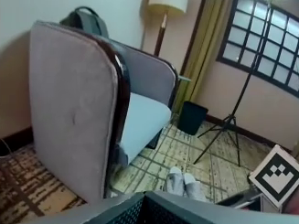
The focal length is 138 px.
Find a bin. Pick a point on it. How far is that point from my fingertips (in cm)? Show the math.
Where the fingertips would meet: at (153, 184), depth ≈ 11.0 cm
Bin: at (192, 117), depth ≈ 146.0 cm
Ahead = object depth − fingertip depth = 146.0 − 11.0 = 135.0 cm
Right of the fingertips ≈ 51.5 cm
Down from the fingertips ≈ -9.1 cm
Total distance = √(ahead² + right² + down²) = √(135.0² + 51.5² + (-9.1)²) = 144.8 cm
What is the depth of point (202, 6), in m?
1.451
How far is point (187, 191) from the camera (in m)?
0.723
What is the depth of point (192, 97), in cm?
186.0
